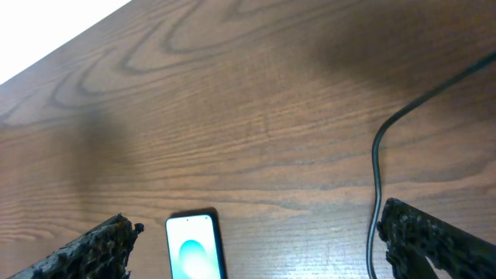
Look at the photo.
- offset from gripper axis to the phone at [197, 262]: Left: 2.3 inches, down: 7.2 inches.
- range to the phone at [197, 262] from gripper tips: 9.3 inches.
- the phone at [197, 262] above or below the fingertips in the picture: Below.
